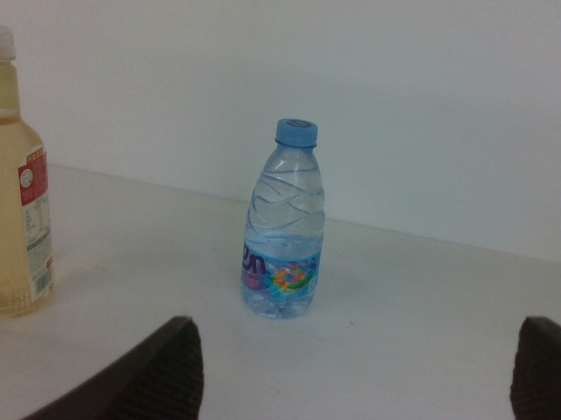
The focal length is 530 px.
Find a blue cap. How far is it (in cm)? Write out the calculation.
Position in the image: (296, 132)
Edges: (277, 131), (316, 135)
Size in the image = √((316 − 277)² + (135 − 131)²) = 39 px
True size ≈ 3.0 cm
Depth = focal length × true size ÷ size in the image = 530 × 3.0 ÷ 39 = 40.8 cm
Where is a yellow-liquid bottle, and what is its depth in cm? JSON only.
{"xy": [5, 226], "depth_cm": 37.5}
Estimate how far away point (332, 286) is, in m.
0.527
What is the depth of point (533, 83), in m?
0.592
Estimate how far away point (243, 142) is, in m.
0.662
